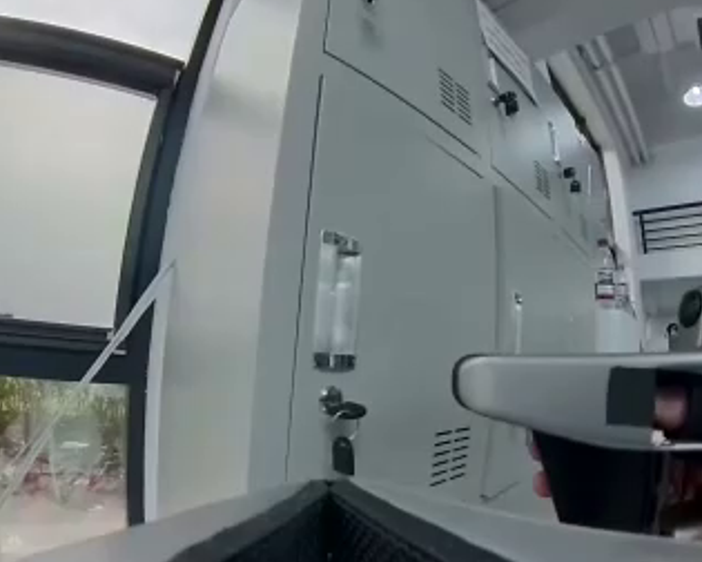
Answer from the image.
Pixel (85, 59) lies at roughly 713 millimeters from the camera.
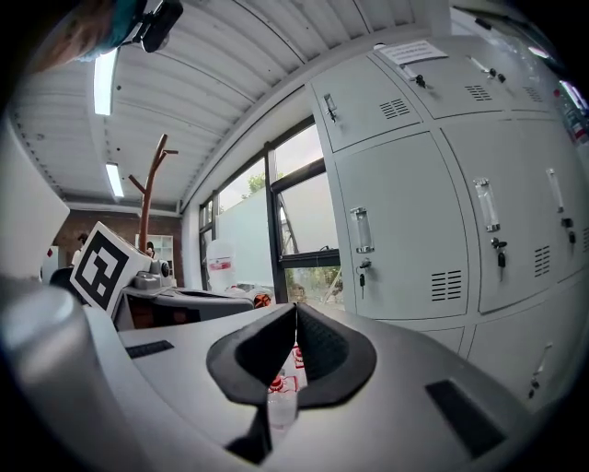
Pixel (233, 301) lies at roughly 130 millimeters from the camera.
